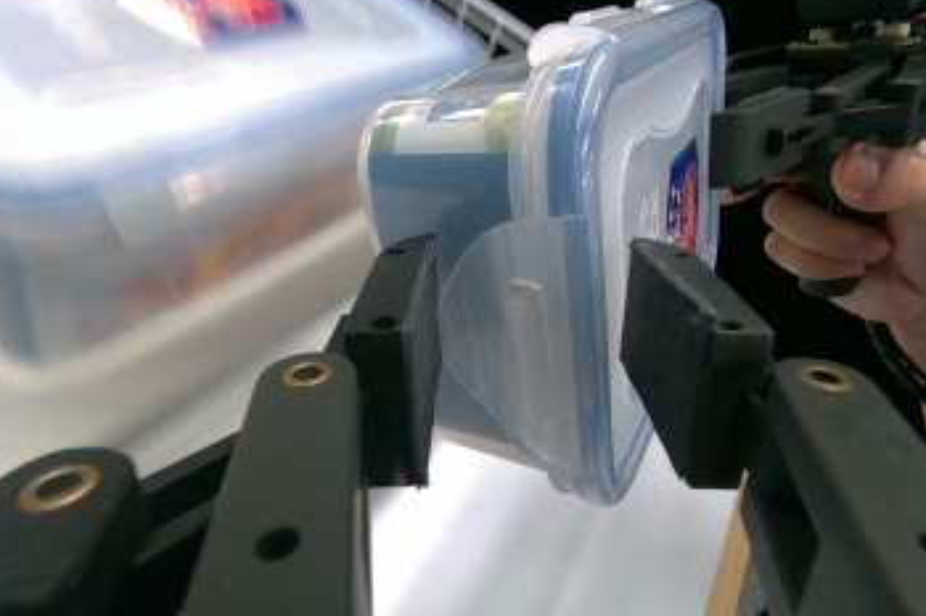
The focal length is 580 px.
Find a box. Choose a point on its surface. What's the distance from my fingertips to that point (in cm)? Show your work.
Where the fingertips would meet: pixel (546, 309), depth: about 11.2 cm
Box: pixel (535, 159), depth: about 10.4 cm
Ahead = object depth - fingertip depth = 10.4 - 11.2 = -0.8 cm
Right of the fingertips: about -0.2 cm
Down from the fingertips: about -2.7 cm
Total distance = sqrt(ahead^2 + right^2 + down^2) = sqrt((-0.8)^2 + (-0.2)^2 + (-2.7)^2) = 2.8 cm
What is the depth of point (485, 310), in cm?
13.0
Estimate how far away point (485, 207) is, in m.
0.116
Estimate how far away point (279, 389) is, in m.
0.072
